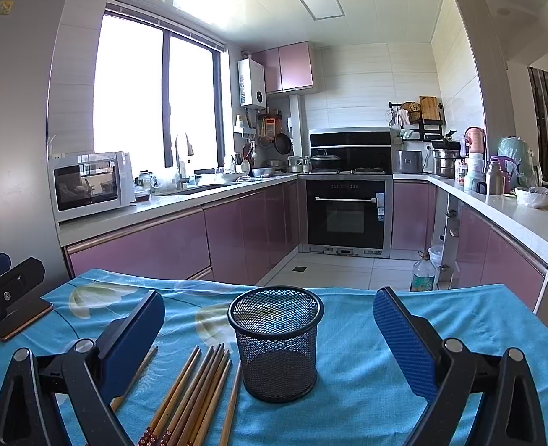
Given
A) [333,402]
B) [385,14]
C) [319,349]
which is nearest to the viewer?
[333,402]

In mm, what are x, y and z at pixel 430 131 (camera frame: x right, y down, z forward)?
(1652, -948, 2224)

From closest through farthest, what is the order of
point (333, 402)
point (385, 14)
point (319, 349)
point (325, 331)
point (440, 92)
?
1. point (333, 402)
2. point (319, 349)
3. point (325, 331)
4. point (385, 14)
5. point (440, 92)

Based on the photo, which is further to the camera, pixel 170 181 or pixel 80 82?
pixel 170 181

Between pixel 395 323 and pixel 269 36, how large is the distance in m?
2.88

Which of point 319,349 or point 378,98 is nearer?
point 319,349

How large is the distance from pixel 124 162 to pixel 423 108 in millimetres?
2696

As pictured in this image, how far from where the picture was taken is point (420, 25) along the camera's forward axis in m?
1.62

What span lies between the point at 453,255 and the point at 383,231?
0.87 metres

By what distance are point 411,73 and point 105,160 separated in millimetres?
2882

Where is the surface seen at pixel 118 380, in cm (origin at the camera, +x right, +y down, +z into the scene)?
(-5.1, 5.2, 6.2)

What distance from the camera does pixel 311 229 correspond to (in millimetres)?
2517

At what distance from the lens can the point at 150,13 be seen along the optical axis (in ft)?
4.32

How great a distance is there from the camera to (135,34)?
4.336ft

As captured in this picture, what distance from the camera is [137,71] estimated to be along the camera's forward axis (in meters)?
1.43

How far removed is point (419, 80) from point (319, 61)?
3.843 feet

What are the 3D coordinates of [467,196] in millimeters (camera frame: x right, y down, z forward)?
(843, -114, 888)

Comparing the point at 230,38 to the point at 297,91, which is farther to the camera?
the point at 297,91

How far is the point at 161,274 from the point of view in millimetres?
997

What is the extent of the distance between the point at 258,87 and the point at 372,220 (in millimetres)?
1794

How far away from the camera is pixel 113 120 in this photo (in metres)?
1.33

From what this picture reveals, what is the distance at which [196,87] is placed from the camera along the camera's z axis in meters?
2.07

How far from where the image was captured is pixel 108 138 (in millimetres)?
1308
